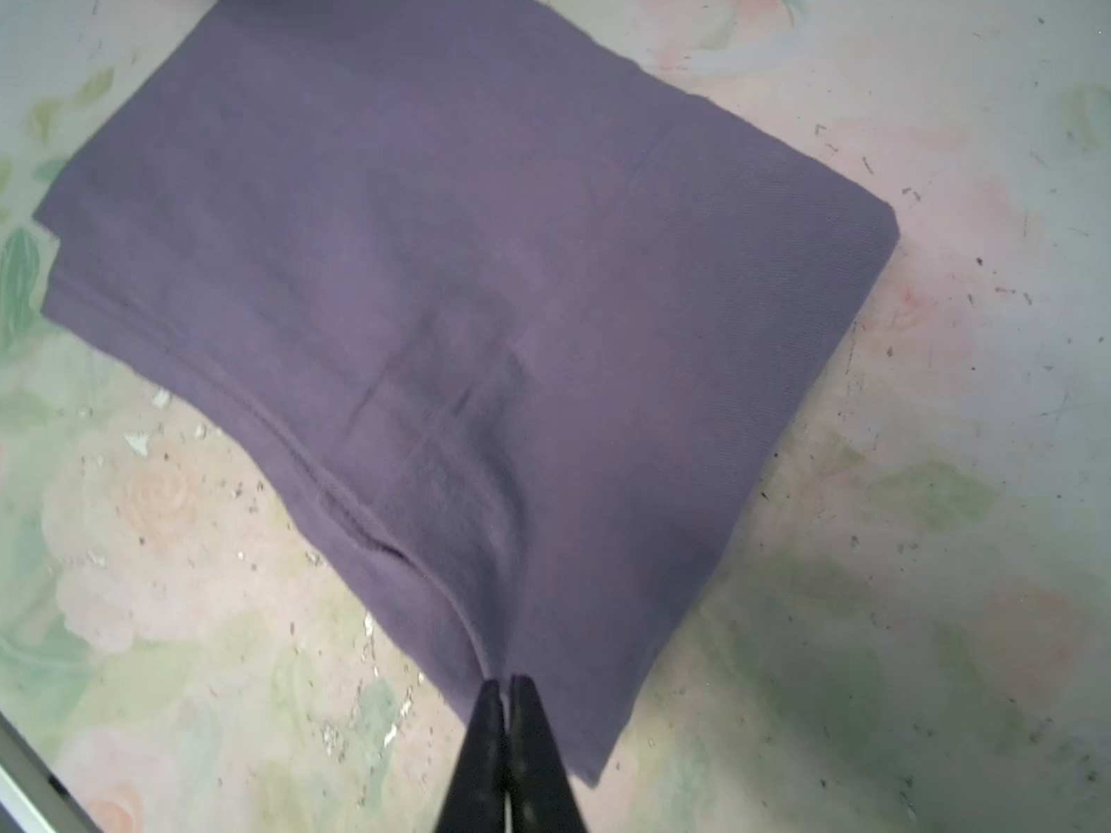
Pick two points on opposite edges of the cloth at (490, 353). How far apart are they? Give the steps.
Physical size: about 38.9 cm
Opposite edges: (100, 130), (744, 499)
Size in the image = sqrt((744 - 100)^2 + (499 - 130)^2) = 742 px
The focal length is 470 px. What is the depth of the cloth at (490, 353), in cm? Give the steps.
Depth = focal length * physical size / size in the image = 470 * 38.9 / 742 = 24.6 cm
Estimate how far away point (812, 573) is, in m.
0.210
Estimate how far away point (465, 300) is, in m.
0.225
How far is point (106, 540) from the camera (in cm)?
23.1
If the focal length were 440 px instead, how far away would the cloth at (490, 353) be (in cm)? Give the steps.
Depth = focal length * physical size / size in the image = 440 * 38.9 / 742 = 23.1 cm
